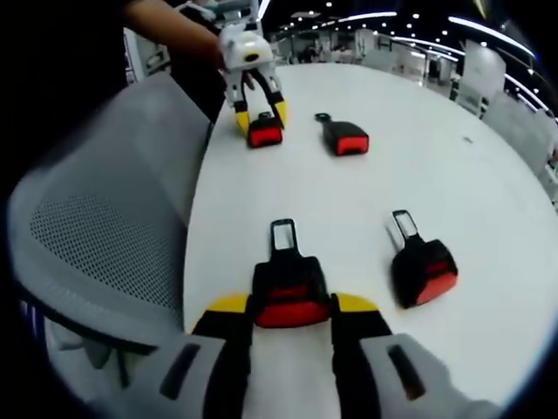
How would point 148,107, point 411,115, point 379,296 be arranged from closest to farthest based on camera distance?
point 379,296 < point 148,107 < point 411,115

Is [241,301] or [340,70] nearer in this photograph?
[241,301]

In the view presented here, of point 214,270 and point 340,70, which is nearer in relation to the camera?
point 214,270

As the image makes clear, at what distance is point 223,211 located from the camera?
0.623 feet

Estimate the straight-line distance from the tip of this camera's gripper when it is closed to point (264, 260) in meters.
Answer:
0.039

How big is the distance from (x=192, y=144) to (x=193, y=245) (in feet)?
0.720

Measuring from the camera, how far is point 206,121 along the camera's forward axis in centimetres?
36.1

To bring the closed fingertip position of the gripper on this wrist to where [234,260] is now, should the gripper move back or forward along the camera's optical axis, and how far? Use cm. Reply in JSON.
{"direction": "forward", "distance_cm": 2.7}

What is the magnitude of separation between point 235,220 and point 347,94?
0.495 metres

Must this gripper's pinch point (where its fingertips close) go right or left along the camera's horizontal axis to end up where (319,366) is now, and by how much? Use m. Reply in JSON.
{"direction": "right", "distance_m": 0.020}

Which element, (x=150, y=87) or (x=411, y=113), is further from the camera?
(x=411, y=113)

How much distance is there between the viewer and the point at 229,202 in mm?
197

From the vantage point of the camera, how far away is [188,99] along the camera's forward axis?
316 millimetres

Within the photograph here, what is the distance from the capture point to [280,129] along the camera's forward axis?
249mm

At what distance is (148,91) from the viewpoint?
203mm

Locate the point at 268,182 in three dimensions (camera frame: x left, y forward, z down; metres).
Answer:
(0.019, 0.211, -0.037)

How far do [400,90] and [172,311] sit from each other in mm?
928

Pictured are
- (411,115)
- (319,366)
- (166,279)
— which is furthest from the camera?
(411,115)

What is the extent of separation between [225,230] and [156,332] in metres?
0.120

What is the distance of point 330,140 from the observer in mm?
233

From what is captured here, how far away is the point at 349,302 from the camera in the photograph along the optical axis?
0.297 ft

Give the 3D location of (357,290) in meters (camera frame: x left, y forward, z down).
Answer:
(-0.055, 0.124, 0.058)

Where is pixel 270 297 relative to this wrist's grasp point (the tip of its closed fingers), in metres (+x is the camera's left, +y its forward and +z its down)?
(0.013, -0.016, -0.009)

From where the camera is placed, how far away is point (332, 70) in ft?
2.741

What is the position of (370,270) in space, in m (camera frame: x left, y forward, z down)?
(-0.070, 0.132, 0.045)

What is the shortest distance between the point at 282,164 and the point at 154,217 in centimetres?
16.6

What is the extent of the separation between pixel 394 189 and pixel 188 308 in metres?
0.239
